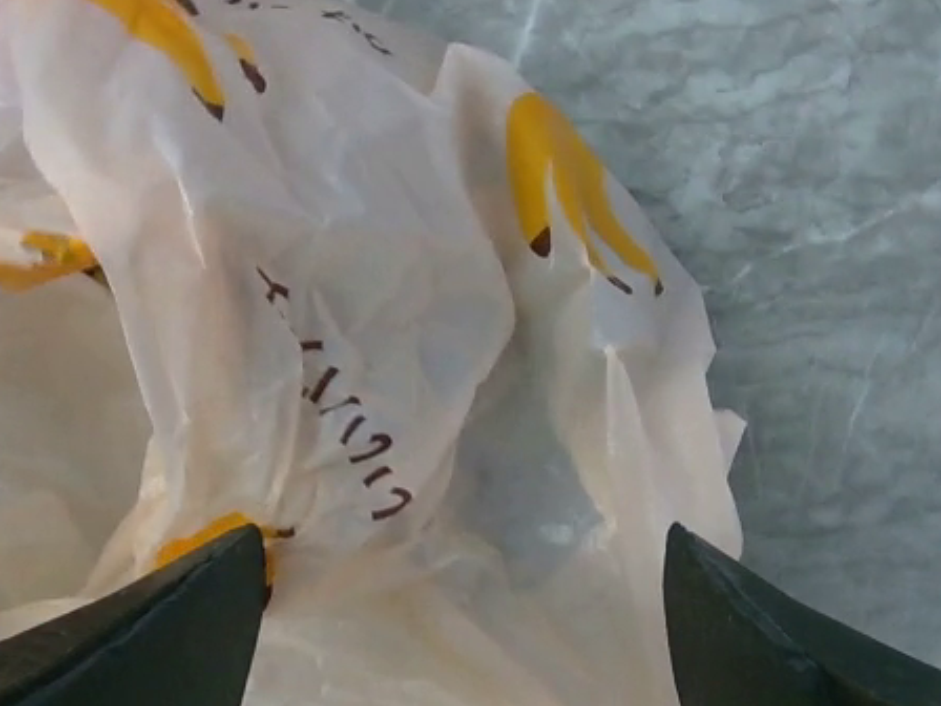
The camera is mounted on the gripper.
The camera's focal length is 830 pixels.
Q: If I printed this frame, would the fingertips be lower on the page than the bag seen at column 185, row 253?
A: yes
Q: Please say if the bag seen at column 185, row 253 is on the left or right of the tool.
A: left
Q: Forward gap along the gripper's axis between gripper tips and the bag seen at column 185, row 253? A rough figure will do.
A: approx. 3 cm
